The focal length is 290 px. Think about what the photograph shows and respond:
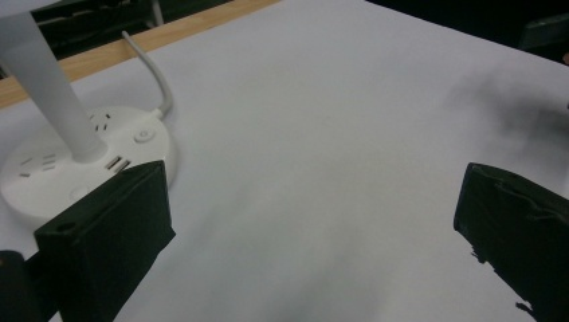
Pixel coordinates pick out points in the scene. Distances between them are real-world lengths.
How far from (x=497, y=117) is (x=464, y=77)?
81mm

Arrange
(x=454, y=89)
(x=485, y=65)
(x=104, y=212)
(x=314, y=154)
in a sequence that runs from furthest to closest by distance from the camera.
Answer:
(x=485, y=65), (x=454, y=89), (x=314, y=154), (x=104, y=212)

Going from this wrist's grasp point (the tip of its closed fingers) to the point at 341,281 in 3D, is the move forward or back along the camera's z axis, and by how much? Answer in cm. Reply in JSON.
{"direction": "forward", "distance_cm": 8.3}

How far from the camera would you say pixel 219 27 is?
43.1 centimetres

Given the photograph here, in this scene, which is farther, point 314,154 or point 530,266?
point 314,154

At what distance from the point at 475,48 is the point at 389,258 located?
0.389 m

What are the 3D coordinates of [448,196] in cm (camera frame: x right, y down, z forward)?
(14.1, 3.0, 25.0)

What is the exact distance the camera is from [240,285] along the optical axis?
191 mm

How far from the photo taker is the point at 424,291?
0.195 m

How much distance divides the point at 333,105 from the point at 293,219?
15.3 cm

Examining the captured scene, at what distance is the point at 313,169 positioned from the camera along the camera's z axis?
0.260 meters

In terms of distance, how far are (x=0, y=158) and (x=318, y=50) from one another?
1.192 ft

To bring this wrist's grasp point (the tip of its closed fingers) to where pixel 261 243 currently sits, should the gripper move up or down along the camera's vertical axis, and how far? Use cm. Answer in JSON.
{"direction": "down", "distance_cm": 5.2}

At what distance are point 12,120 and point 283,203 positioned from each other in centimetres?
27.6

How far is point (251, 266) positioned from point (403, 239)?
11.5cm

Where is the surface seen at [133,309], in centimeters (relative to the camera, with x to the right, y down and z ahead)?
(-9.3, 9.1, 17.7)

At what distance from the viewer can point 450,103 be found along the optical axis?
0.339 metres

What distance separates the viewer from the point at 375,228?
0.225m

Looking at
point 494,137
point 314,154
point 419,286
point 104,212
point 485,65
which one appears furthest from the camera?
point 485,65

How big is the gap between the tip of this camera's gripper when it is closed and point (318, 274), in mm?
111

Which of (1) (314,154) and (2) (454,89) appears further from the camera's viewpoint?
(2) (454,89)

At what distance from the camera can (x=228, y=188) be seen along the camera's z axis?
0.793 ft

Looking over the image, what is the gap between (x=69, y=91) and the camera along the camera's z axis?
0.591ft

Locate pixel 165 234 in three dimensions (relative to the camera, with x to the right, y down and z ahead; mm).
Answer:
(-35, 22, 87)

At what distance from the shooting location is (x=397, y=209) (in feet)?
0.780

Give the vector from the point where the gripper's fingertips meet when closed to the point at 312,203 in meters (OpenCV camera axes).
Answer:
(0.013, 0.027, 0.123)

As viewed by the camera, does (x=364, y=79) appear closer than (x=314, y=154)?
No
